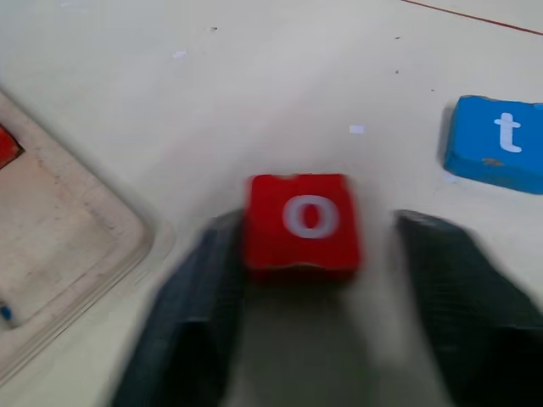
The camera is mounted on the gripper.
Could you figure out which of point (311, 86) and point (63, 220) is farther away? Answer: point (311, 86)
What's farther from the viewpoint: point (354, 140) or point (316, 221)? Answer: point (354, 140)
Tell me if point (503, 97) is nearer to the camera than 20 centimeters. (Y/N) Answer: Y
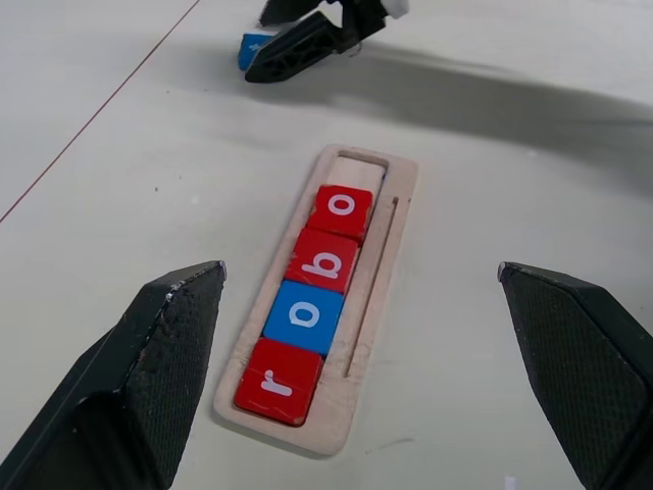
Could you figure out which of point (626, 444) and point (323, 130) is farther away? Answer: point (323, 130)
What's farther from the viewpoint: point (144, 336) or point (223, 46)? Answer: point (223, 46)
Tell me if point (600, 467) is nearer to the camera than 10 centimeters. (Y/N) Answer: Y
